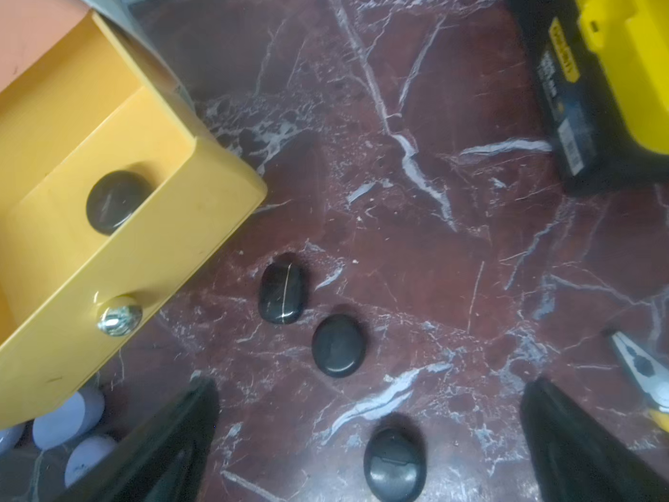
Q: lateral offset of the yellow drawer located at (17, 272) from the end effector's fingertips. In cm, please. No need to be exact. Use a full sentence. The sideways correction needed to align the end effector with the yellow drawer located at (17, 272) is 29 centimetres to the left.
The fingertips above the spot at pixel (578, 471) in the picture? Yes.
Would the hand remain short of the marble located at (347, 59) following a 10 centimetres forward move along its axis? Yes.
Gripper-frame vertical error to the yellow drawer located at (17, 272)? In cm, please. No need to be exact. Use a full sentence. The gripper's vertical error to the yellow drawer located at (17, 272), expressed in its own frame, is 7 centimetres down.
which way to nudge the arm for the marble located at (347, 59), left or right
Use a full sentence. Compared with the jaws, the marble located at (347, 59) is off to the left.
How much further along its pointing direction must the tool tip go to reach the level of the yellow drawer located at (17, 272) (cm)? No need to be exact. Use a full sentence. The fingertips would draw even with the yellow drawer located at (17, 272) after a forward move of 15 centimetres.
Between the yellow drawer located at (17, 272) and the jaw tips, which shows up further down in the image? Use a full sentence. The jaw tips are further down in the image.
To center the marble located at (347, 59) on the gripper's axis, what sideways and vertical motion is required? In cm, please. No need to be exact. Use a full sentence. In the gripper frame, pointing the fingers straight at the marble located at (347, 59) calls for a shift of 3 centimetres to the left and 7 centimetres up.
